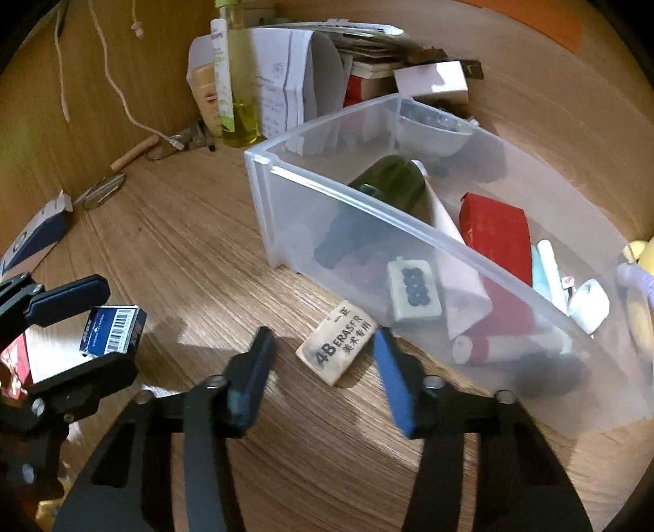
[request] Between the spot at (457,101) and the spot at (408,110), what's the distance in millimeters? A rough figure will do.
[reply] I get 86 millimetres.
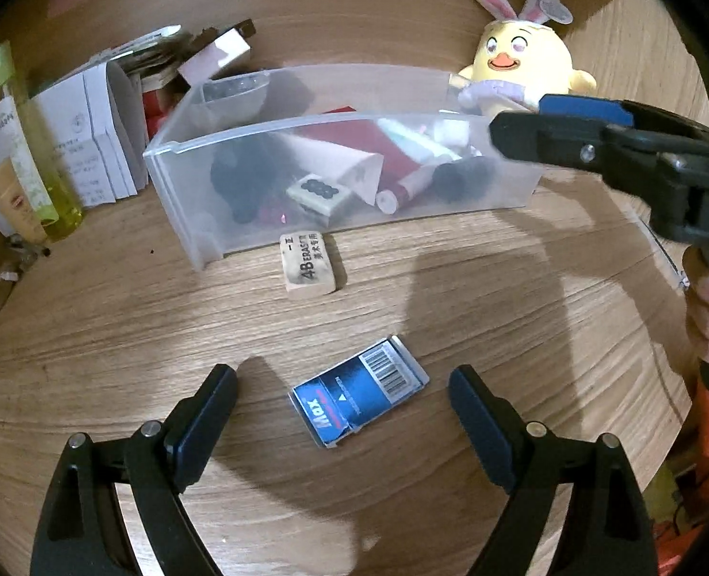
[request] Between the spot at (474,334) and the spot at (315,294), what's the distance in millimeters? A rough figure will do.
[reply] I get 82 millimetres.
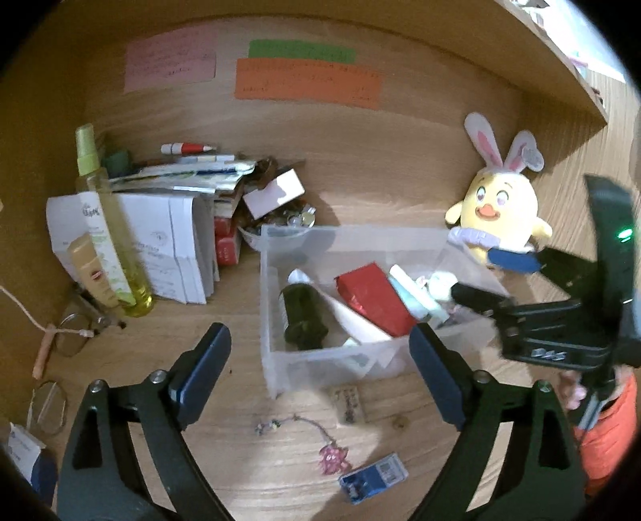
[request] Between the spot at (279,184) and the spot at (372,156), what's the distance in millimeters? A rough figure will do.
[reply] I get 168 millimetres.
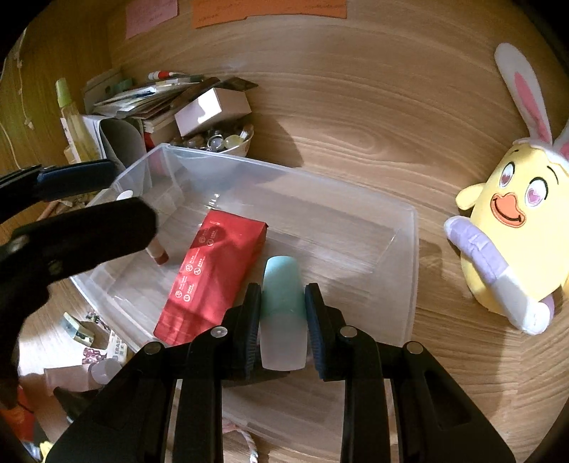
[request] Between the spot at (136,115) and the spot at (350,388), what's the distance in millimeters? A rough figure will do.
[reply] I get 312 millimetres.
